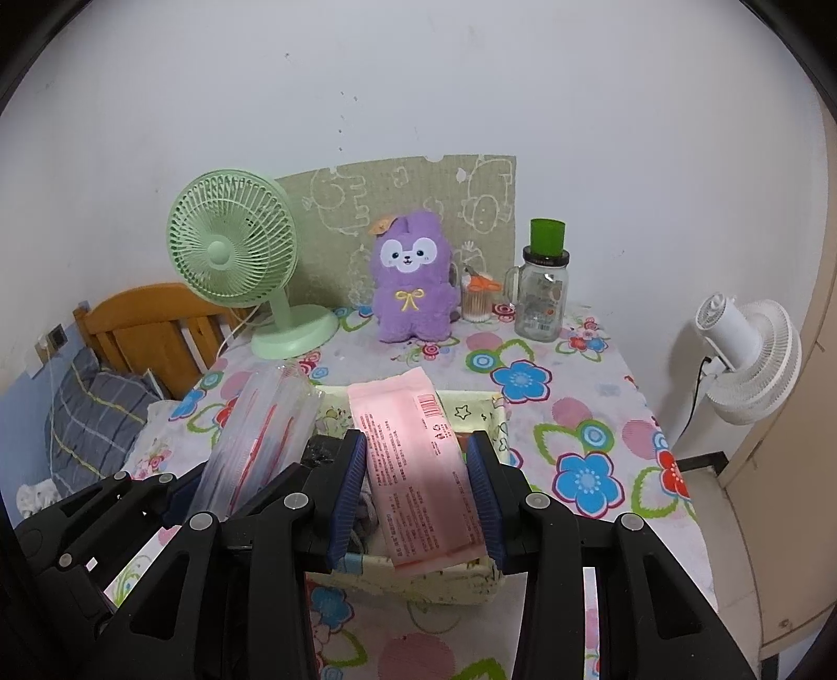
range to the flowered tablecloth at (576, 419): 13.7 inches
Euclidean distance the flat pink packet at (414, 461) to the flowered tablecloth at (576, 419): 11.9 inches
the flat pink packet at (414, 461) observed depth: 4.6 inches
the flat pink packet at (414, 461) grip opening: 1.4 inches
